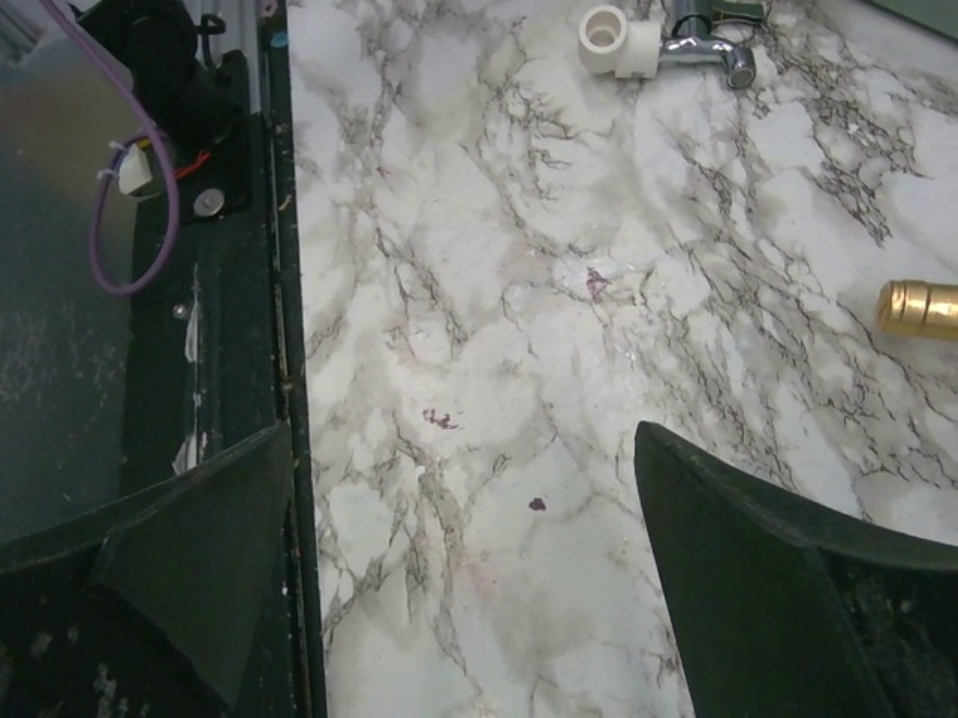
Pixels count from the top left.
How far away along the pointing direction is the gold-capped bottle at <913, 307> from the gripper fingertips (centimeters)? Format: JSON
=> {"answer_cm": 12.4}
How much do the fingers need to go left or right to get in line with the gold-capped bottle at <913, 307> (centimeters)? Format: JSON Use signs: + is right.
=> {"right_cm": 21.9}
